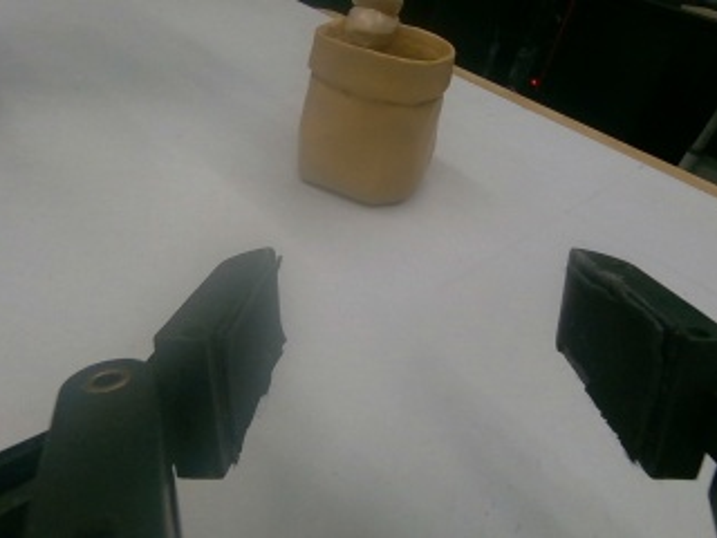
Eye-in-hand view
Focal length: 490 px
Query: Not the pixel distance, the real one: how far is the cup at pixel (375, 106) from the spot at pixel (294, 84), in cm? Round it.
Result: 19 cm.
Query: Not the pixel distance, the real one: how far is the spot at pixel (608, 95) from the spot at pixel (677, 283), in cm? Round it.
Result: 153 cm.
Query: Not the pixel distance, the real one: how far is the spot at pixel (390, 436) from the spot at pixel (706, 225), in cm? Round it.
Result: 29 cm.
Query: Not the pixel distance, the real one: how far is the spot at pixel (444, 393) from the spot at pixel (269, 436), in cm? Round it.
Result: 6 cm.
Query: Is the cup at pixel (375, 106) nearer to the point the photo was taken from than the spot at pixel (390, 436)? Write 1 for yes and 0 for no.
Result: 0
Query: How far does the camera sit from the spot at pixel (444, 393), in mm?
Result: 170 mm.
